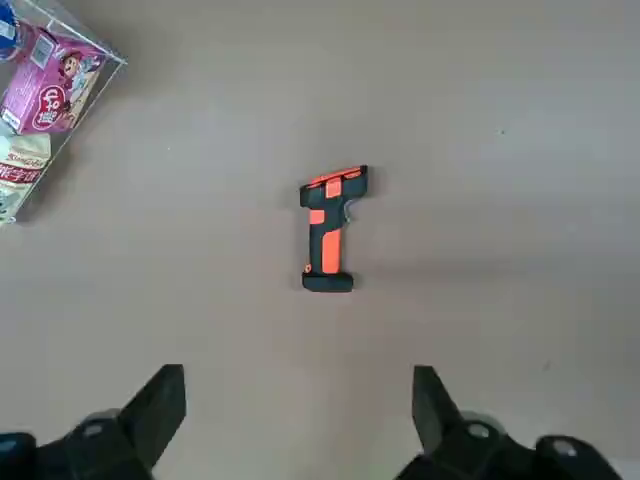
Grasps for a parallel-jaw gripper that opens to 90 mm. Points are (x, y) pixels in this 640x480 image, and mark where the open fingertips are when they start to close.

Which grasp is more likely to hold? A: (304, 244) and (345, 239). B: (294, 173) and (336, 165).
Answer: A

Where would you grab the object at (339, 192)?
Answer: [[303, 229], [350, 229]]

